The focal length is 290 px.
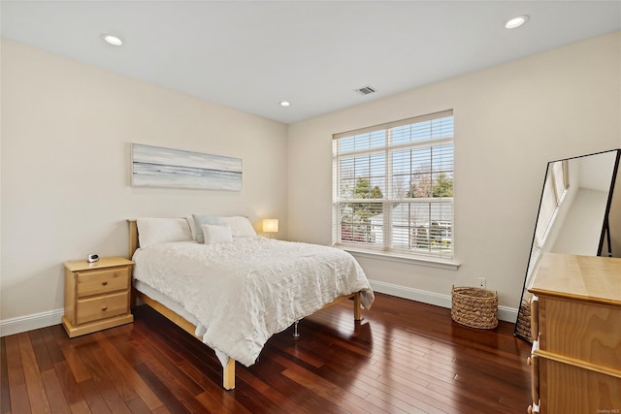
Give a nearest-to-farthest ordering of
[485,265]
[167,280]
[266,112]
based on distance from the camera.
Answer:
[167,280] → [485,265] → [266,112]

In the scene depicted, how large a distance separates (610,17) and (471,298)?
256 cm

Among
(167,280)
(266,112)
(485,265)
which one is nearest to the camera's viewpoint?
(167,280)

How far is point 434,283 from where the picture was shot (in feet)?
11.3

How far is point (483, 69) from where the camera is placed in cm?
309

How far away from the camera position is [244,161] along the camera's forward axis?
448 centimetres

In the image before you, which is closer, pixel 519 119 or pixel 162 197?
pixel 519 119

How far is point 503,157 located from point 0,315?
502 cm

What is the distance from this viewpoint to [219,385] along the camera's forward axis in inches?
74.4

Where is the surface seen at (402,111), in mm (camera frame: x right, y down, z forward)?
(1191, -1247, 3725)

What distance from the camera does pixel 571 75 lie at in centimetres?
262

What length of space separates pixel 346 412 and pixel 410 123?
3235 millimetres

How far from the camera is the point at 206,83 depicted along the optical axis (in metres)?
3.48

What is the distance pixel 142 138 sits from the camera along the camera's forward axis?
3418 millimetres

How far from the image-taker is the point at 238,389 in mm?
1853

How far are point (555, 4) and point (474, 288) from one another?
259 centimetres

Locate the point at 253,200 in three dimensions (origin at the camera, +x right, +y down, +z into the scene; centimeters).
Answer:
(-91, -11, 462)

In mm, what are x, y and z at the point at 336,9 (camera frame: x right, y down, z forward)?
(193, -1485, 2152)

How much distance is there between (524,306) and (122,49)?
442 centimetres

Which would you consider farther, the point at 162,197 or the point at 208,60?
the point at 162,197

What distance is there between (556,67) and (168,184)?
4.33 metres

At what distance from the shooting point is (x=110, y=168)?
125 inches

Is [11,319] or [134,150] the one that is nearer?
[11,319]
